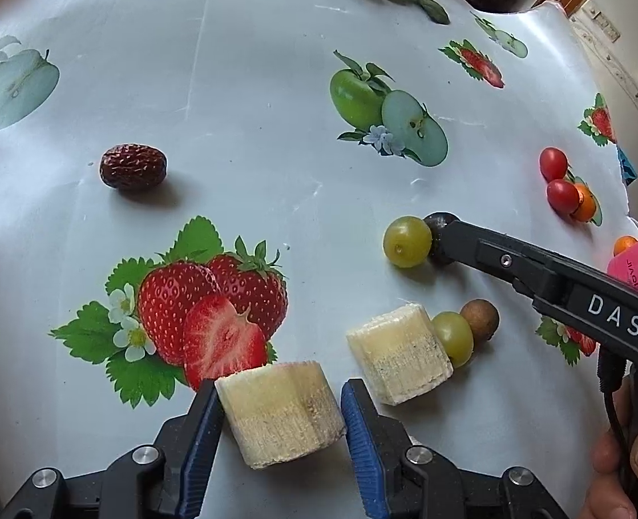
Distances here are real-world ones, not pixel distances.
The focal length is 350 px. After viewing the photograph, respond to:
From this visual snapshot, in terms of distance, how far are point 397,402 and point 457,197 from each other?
0.143 metres

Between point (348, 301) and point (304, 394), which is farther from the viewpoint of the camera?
point (348, 301)

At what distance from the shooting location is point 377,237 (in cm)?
17.7

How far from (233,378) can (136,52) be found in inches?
7.41

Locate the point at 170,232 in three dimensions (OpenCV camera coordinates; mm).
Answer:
(-62, -12, 139)

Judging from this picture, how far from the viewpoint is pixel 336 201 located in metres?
0.176

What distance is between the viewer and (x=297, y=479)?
115mm

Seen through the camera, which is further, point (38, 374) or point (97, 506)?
point (38, 374)

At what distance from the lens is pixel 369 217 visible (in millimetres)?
180

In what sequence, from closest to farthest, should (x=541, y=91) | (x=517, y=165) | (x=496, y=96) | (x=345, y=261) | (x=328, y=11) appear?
(x=345, y=261) → (x=328, y=11) → (x=517, y=165) → (x=496, y=96) → (x=541, y=91)

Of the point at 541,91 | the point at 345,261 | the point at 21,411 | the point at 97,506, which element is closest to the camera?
the point at 97,506

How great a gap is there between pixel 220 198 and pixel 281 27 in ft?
0.465

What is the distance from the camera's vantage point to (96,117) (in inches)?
5.67

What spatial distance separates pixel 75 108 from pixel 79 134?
0.020 meters

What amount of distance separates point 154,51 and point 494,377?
0.264 m

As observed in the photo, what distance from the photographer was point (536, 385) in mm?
172

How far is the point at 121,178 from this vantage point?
0.128 meters

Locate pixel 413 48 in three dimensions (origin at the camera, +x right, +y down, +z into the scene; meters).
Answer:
(0.087, -0.186, 0.263)

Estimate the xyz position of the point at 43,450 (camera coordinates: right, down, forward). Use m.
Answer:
(-0.100, 0.068, 0.084)

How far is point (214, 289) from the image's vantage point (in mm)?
136

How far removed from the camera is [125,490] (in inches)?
2.14

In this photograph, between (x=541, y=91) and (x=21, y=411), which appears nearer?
(x=21, y=411)

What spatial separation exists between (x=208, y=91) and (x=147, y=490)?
18.4 cm
